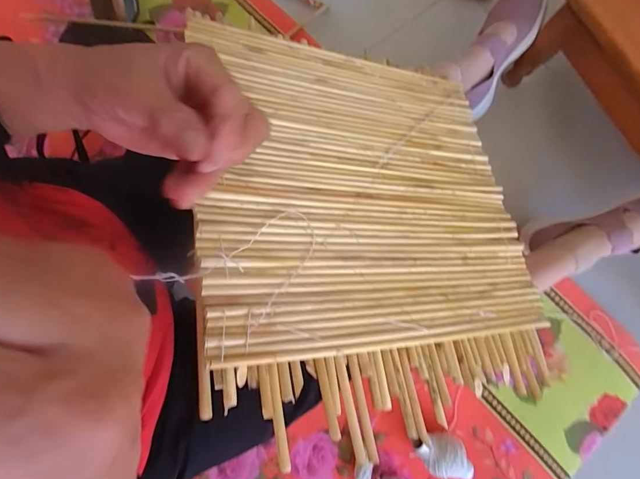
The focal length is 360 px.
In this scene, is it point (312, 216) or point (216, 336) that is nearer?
point (216, 336)

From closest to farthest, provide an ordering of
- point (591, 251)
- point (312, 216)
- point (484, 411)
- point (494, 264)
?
point (312, 216), point (494, 264), point (591, 251), point (484, 411)

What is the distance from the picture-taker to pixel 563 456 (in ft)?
2.124

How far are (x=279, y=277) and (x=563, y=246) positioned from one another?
0.483m

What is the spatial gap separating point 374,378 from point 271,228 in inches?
7.38

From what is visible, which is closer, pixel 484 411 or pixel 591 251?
pixel 591 251

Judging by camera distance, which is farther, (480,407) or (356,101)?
(480,407)

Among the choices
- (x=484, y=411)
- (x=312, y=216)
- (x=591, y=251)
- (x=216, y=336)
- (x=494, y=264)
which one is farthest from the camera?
(x=484, y=411)

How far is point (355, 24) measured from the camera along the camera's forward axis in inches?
37.15

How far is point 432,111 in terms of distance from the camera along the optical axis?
22.55 inches

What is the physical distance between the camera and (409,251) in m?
0.447

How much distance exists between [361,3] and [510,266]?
2.525ft

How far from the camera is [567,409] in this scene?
0.663 m

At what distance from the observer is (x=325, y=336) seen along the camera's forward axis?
0.354 metres

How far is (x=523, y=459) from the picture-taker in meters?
0.641

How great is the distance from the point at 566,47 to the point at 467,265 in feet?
1.595

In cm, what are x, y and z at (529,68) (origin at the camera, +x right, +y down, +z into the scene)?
(42.6, -35.1, 74.2)

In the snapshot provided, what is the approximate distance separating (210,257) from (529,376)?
0.422 m

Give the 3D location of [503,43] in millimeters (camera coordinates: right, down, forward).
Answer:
(336, -364, 666)

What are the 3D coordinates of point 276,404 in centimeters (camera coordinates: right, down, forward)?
(-4.0, 14.6, 32.0)

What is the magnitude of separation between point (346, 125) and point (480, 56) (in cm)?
37.2

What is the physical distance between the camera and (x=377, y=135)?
0.504 m

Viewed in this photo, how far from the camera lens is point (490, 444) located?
0.645m
